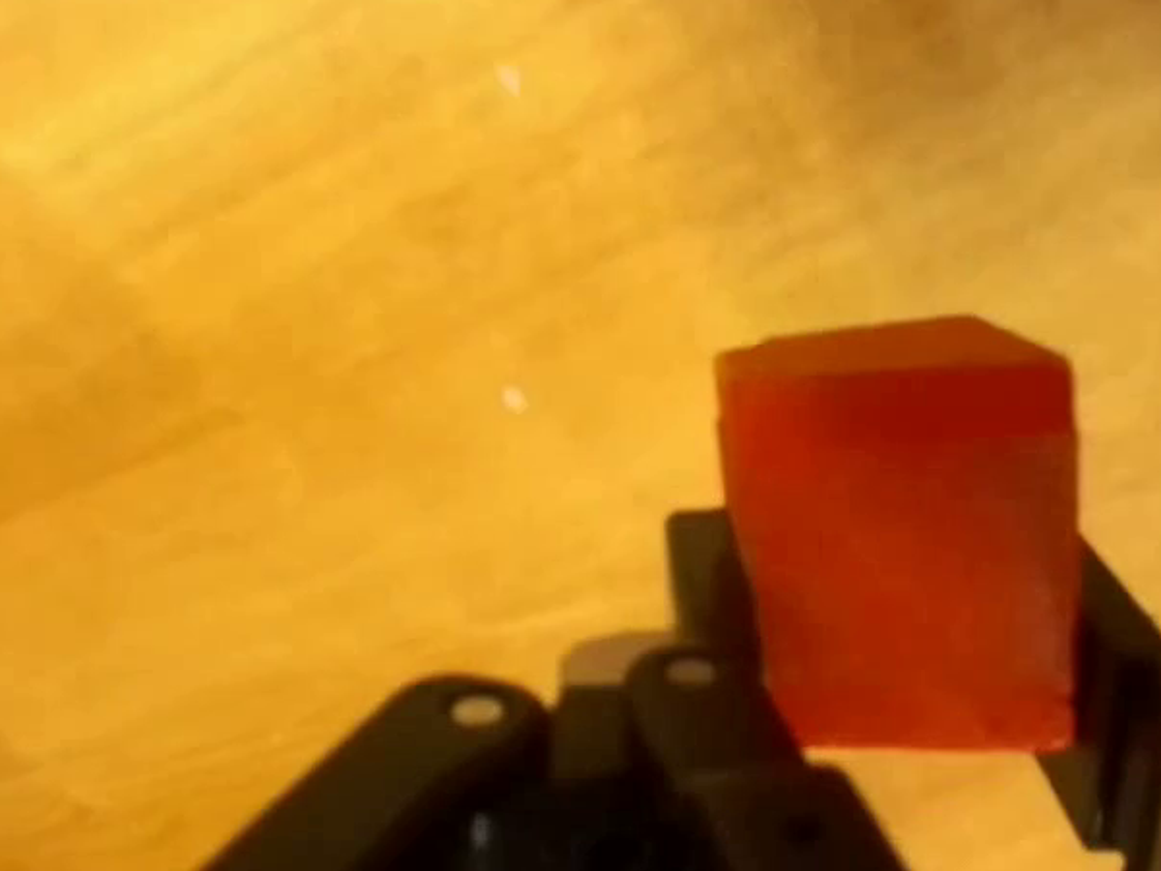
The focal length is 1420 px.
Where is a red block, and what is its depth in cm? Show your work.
Location: (894, 422)
Opposite edges: (737, 540), (1076, 532)
Span in pixels = sqrt((1076 - 737)**2 + (540 - 532)**2) = 339 px
Actual span ~ 3.3 cm
Depth = focal length * actual span / span in pixels = 1420 * 3.3 / 339 = 13.8 cm
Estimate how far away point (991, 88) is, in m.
0.256
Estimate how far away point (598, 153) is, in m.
0.275
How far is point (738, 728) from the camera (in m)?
0.117
